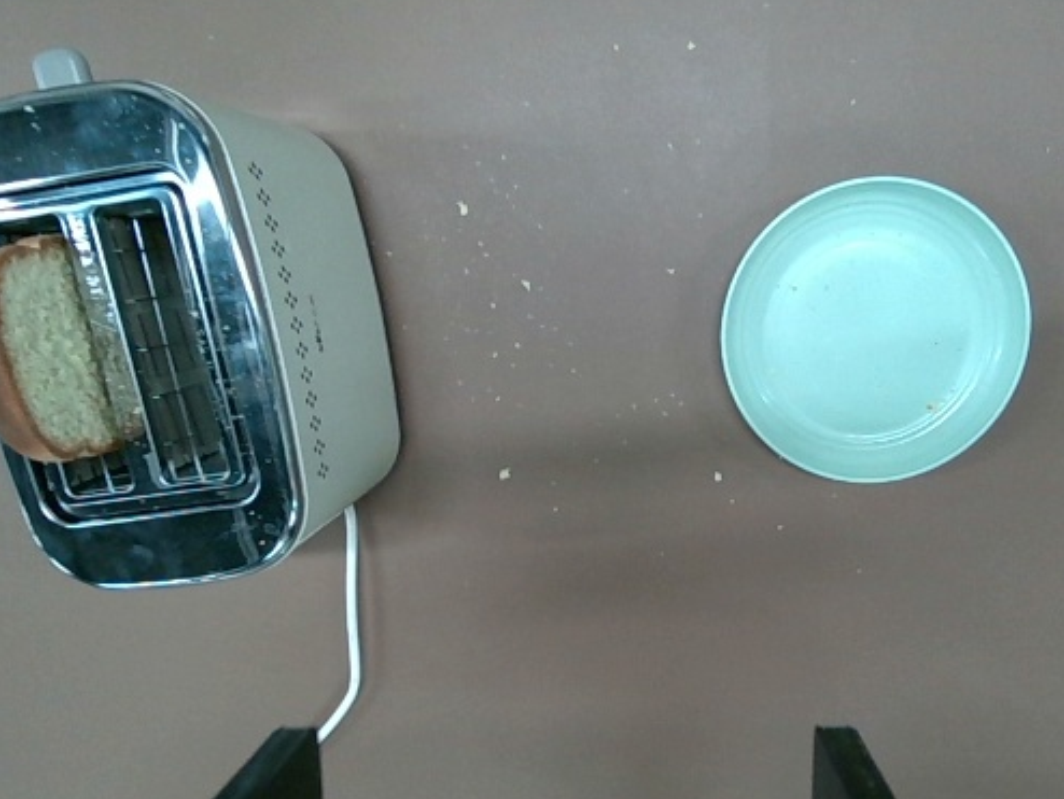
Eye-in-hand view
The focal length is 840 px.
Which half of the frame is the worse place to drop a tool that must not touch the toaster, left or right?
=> left
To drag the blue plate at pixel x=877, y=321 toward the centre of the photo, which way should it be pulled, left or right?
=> left
